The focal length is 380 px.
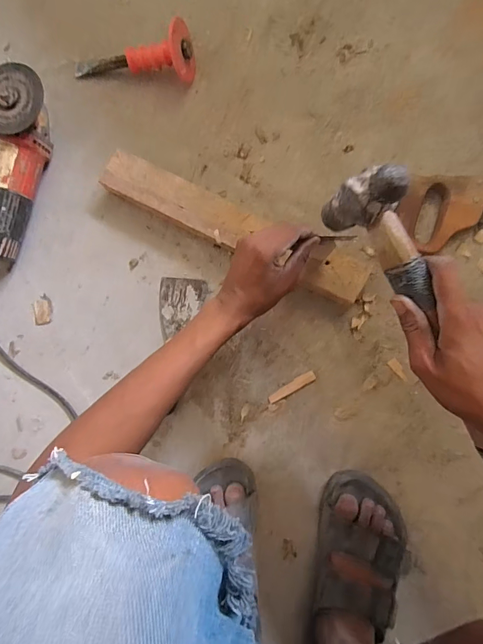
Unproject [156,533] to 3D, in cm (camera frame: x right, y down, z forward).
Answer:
(-3.4, 8.5, 15.1)

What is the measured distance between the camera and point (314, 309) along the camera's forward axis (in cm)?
54.6

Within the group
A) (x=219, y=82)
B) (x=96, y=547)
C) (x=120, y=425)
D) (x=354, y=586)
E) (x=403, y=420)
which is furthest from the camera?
(x=219, y=82)

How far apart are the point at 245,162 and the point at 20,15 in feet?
1.501

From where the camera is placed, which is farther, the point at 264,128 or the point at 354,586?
the point at 264,128

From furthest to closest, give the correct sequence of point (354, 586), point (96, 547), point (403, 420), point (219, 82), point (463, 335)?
point (219, 82) → point (403, 420) → point (354, 586) → point (463, 335) → point (96, 547)

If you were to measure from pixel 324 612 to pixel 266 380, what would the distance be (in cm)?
28.7

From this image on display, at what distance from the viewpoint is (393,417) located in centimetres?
52.5

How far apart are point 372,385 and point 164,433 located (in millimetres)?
308

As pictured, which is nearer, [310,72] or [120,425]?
[120,425]

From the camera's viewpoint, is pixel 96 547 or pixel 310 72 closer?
pixel 96 547

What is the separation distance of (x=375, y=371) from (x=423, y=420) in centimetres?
9.5

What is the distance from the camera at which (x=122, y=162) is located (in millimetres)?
546

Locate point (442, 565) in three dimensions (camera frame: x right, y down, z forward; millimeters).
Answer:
(269, 325, 502)

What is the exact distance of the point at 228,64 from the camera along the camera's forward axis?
1.909ft

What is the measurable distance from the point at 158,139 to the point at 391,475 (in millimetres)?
606

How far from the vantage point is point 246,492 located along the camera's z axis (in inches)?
20.23

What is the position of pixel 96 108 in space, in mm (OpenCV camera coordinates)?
(-232, -341, 601)

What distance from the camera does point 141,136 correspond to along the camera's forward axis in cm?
59.4

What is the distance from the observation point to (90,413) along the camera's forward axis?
0.357 metres

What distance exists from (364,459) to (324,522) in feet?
0.328

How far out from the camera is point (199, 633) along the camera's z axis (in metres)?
0.151

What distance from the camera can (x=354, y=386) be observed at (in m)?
0.531
